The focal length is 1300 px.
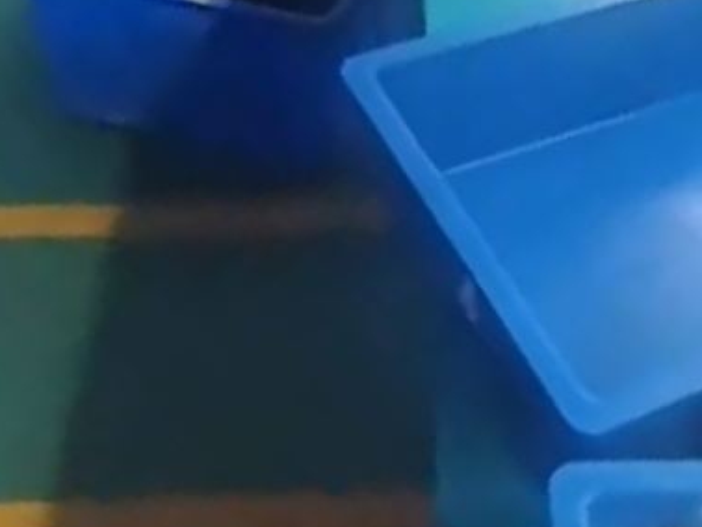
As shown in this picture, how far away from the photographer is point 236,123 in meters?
2.079

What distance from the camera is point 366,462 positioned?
6.762 feet

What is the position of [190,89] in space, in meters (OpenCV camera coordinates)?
(-0.246, -0.268, 2.027)

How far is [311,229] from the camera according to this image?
200.0 centimetres

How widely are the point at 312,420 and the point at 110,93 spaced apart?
1.948 feet

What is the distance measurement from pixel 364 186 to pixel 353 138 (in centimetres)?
7.7

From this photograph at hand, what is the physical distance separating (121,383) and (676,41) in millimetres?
1212

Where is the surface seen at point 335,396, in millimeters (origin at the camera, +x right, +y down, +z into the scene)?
(-23, 207, 2057)

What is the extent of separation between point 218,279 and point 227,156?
0.732ft

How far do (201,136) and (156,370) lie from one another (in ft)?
1.239

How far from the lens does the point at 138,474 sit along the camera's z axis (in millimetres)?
1980

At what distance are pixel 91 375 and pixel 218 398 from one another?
0.625 feet

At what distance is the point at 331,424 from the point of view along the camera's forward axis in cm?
205.9

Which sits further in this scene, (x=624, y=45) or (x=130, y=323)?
(x=130, y=323)

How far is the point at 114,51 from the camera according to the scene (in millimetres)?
2006

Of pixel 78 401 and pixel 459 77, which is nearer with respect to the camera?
pixel 459 77

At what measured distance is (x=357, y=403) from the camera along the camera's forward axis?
2066 mm

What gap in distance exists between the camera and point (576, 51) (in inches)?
36.95

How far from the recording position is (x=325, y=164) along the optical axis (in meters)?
1.982

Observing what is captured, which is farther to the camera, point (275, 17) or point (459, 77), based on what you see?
point (275, 17)

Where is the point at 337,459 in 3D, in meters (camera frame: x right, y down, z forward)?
(-0.020, 0.305, 2.056)
